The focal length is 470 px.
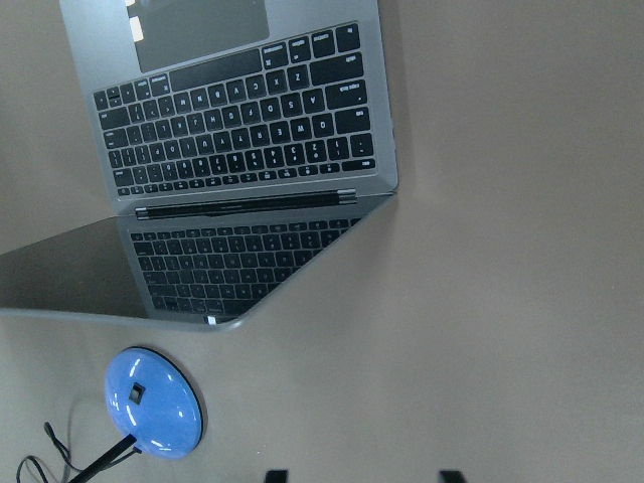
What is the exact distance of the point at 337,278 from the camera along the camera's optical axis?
1.274ft

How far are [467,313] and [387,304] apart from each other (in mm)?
62

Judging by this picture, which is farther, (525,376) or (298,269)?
(525,376)

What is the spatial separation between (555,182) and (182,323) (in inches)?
9.69

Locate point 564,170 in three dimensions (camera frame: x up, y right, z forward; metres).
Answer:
(0.044, 0.152, 0.293)

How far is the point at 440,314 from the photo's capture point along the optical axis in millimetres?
356

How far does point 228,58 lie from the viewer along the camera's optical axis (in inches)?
14.44

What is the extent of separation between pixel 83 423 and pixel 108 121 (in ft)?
1.386

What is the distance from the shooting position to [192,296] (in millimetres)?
200

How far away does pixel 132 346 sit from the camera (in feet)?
1.759

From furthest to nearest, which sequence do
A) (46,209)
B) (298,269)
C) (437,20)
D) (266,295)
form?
(46,209), (437,20), (298,269), (266,295)

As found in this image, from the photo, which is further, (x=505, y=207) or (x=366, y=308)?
(x=366, y=308)

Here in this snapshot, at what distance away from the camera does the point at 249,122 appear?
0.375 meters

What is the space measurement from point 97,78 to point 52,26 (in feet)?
0.262

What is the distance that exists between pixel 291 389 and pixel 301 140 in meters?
0.237

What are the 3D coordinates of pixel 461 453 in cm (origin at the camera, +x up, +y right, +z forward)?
(-17.5, 11.3, 38.2)

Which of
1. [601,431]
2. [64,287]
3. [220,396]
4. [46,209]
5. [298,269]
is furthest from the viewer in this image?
[46,209]

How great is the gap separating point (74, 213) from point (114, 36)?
20.4cm

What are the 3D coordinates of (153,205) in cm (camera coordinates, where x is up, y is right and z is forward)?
(3.3, -16.3, 44.8)

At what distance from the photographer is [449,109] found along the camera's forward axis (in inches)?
12.33

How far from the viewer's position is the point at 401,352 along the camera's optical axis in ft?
1.248

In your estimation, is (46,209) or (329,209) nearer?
(329,209)

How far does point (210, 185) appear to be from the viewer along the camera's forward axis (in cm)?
40.9
